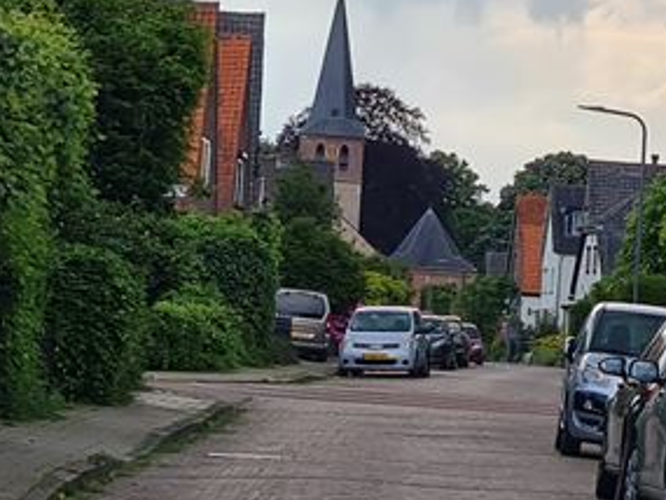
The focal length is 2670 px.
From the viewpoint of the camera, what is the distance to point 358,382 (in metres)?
56.9

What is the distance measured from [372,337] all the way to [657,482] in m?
44.7

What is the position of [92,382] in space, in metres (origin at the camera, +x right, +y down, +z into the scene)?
(-2.78, 1.52, 31.21)

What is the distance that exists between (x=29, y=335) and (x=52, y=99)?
2925 mm

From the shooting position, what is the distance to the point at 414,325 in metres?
64.2

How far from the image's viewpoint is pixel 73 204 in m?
31.5

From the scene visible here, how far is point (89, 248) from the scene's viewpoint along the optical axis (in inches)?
1223

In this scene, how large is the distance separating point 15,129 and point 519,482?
5553 millimetres

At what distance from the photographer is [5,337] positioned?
83.6 feet

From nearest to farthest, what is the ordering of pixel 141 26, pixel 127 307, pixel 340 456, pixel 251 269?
pixel 340 456, pixel 127 307, pixel 141 26, pixel 251 269

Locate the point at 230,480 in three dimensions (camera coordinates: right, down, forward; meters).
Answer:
(-0.84, 1.88, 22.02)

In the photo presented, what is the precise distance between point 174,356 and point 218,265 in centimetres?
708

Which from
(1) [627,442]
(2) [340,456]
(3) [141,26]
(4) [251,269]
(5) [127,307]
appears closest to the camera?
(1) [627,442]

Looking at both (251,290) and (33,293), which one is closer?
(33,293)

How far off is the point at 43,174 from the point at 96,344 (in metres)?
6.11

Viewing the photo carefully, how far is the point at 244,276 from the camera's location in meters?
57.6

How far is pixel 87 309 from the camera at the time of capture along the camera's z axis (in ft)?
101

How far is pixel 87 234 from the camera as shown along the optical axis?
33.5m

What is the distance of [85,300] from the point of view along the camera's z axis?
3068 centimetres

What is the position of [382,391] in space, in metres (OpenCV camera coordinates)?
(0.92, 2.63, 49.87)

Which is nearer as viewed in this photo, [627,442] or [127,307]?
[627,442]

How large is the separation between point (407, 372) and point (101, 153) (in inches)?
755
